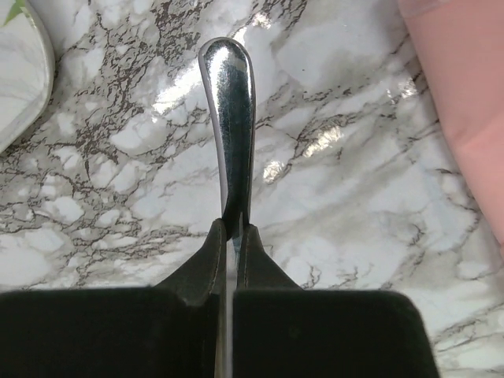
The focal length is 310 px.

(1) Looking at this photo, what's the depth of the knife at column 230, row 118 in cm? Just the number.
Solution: 12.0
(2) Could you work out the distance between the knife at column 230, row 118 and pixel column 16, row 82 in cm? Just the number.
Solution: 14.9
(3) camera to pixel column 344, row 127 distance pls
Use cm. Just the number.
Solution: 17.7
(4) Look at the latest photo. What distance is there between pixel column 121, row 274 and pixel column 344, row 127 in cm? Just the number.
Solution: 21.3
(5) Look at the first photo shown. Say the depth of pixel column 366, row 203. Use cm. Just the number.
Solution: 20.0
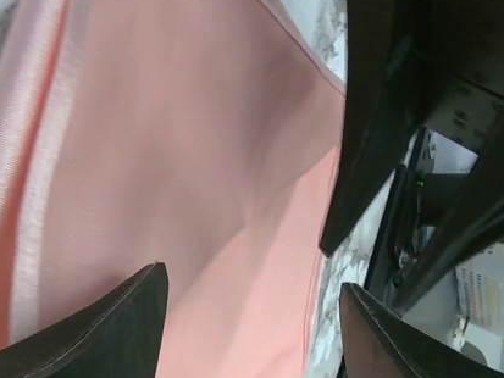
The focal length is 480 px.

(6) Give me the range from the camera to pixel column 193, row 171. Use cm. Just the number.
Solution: 21.1
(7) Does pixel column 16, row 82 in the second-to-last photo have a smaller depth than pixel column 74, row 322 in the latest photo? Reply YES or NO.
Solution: NO
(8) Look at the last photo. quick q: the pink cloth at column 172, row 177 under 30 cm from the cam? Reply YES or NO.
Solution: YES
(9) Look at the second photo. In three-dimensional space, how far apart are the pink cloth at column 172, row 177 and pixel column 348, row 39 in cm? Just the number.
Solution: 8.7
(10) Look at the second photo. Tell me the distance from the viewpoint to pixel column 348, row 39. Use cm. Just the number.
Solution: 17.4
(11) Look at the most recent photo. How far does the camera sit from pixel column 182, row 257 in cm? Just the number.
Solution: 20.4
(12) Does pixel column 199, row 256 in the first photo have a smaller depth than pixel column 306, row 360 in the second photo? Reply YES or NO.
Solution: YES
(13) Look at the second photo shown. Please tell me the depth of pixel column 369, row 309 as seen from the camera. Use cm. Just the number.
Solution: 11.2
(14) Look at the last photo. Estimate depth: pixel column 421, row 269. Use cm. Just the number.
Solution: 18.1
